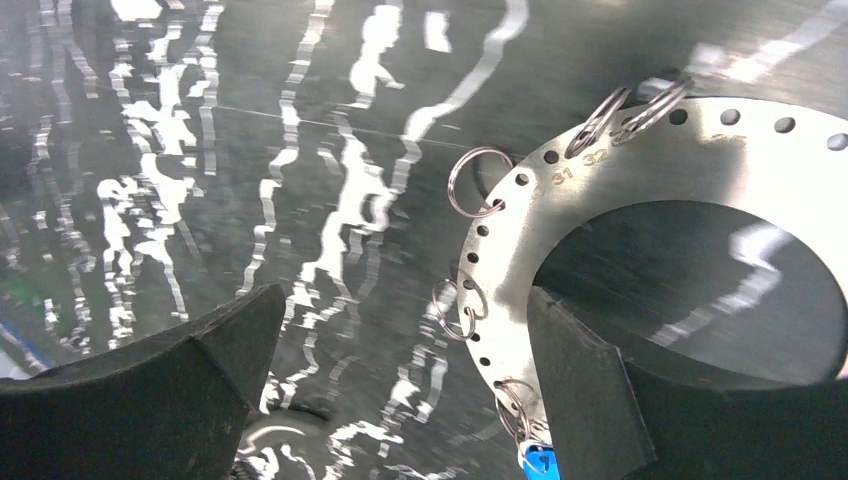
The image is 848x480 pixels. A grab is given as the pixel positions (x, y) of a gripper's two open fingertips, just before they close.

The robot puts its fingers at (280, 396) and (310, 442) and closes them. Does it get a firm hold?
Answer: Yes

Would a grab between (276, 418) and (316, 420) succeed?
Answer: No

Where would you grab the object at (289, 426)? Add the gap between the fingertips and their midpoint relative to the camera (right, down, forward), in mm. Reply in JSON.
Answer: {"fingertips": [[263, 377], [316, 462]], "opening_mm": 62, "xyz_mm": [-78, 103, 251]}

